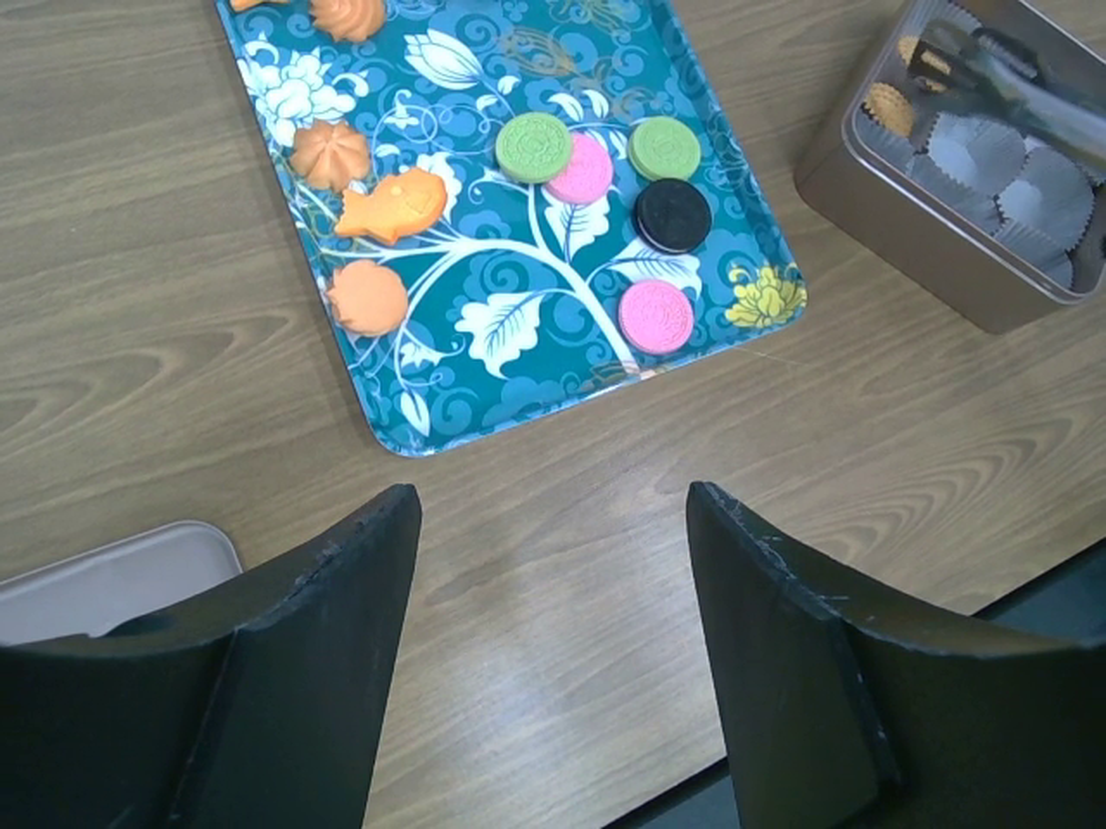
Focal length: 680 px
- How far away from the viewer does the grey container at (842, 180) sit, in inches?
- 16.0 inches
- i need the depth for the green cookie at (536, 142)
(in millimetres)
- 384 millimetres
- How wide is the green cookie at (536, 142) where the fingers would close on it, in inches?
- 1.7 inches
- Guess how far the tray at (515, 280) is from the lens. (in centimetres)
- 37.5 centimetres
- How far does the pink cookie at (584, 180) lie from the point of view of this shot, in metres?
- 0.393 metres
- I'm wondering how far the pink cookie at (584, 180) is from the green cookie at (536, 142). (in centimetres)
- 3.5 centimetres
